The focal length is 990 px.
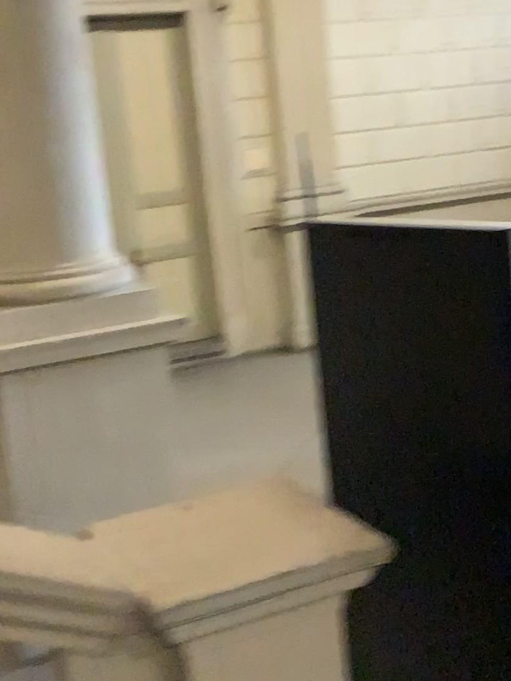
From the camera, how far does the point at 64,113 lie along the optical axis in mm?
4029

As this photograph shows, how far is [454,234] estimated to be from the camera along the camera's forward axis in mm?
1785

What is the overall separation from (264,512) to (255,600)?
291mm

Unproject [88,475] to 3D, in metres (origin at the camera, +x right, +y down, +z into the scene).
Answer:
(-0.71, 0.57, 4.22)

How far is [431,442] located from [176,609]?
2.05ft

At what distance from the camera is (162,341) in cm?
423

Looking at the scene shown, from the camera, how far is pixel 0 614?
5.24 feet

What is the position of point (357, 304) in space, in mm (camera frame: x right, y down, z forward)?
(218, -79, 2115)

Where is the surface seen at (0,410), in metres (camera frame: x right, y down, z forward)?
(-1.03, 0.28, 3.99)

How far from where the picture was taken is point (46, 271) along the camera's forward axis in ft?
13.4

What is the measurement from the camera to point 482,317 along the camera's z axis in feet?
5.70

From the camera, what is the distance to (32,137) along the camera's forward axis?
13.2 ft

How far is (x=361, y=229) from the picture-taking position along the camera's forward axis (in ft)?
6.73

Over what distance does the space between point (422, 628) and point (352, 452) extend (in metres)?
0.40

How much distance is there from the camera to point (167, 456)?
4404 millimetres
